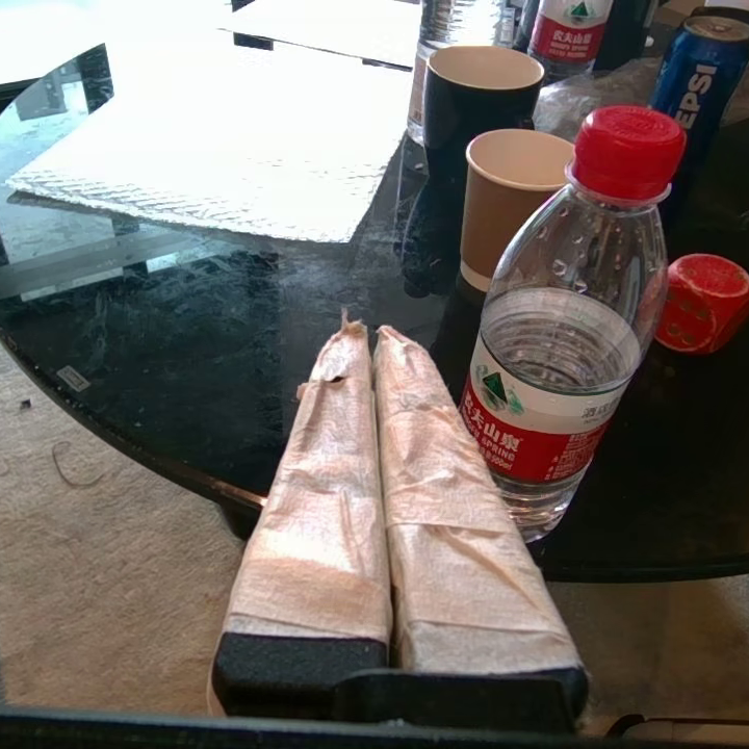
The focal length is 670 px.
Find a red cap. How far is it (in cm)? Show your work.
Location: (630, 138)
Opposite edges: (577, 136), (675, 168)
Size in pixels = √((675 - 577)² + (168 - 136)²) = 103 px
Physical size ≈ 3.1 cm
Distance = focal length × physical size / size in pixels = 670 × 3.1 / 103 = 20.2 cm
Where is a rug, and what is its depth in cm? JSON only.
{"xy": [20, 568], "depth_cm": 82.0}
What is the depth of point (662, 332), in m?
0.449
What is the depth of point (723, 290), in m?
0.417
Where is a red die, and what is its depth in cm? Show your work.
Location: (714, 294)
Opposite edges: (698, 353), (718, 256)
Size in pixels = √((718 - 698)² + (353 - 256)²) = 99 px
Physical size ≈ 6.5 cm
Distance = focal length × physical size / size in pixels = 670 × 6.5 / 99 = 44.0 cm
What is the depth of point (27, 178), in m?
0.591
